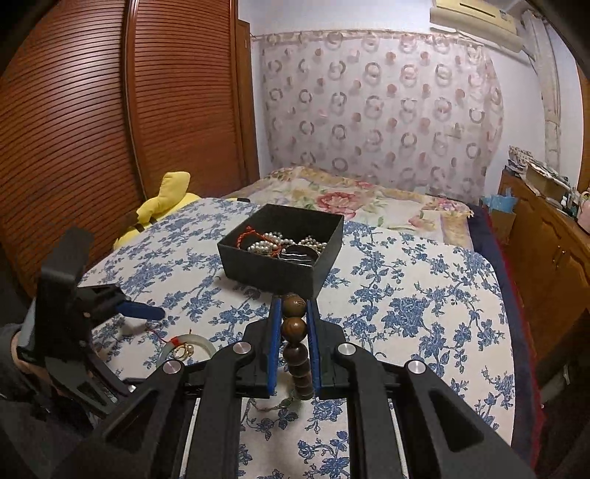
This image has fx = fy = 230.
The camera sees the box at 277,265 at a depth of 10 inches.
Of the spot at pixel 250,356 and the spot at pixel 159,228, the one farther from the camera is the spot at pixel 159,228.
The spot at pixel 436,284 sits 11 inches from the camera.
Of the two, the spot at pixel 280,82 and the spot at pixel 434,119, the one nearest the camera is the spot at pixel 434,119.
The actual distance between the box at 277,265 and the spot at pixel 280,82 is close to 90 inches.
